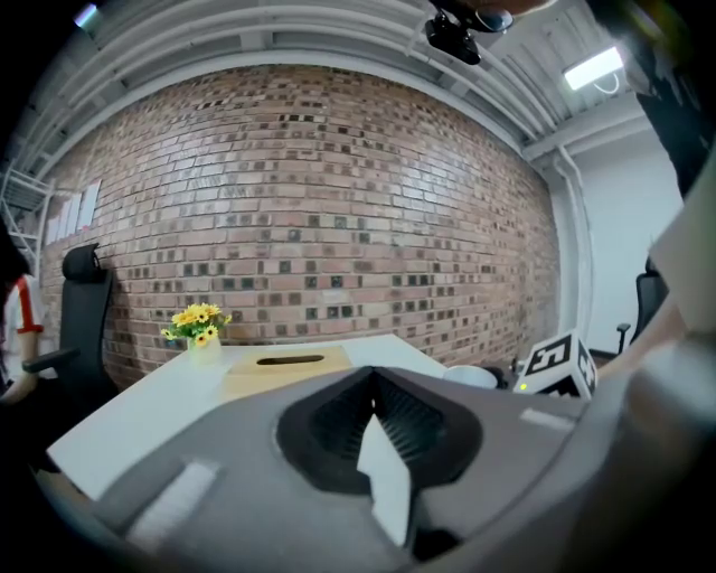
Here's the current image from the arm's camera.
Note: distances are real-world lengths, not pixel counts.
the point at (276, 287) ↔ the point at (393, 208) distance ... 0.561 m.
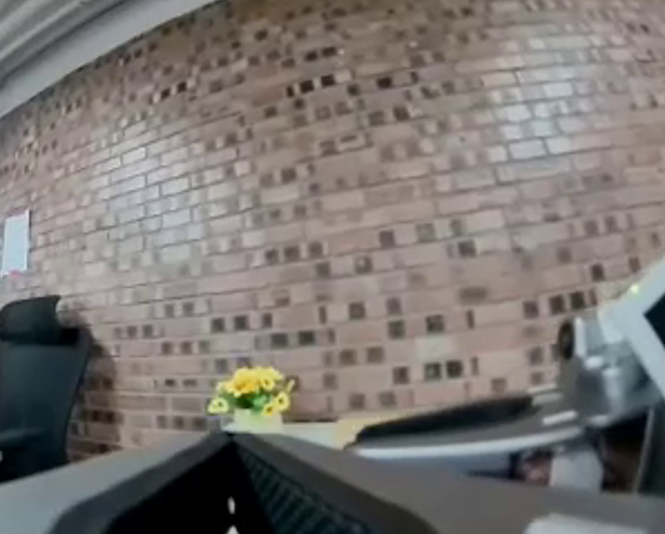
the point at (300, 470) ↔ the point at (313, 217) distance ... 0.866 m.
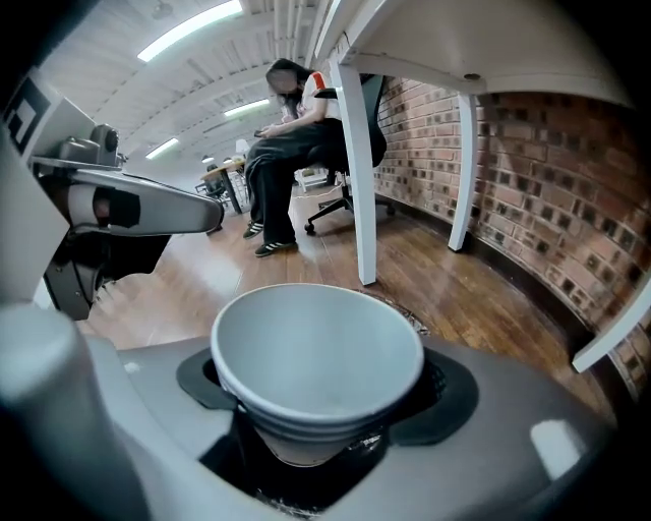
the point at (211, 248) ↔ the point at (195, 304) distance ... 0.764 m.
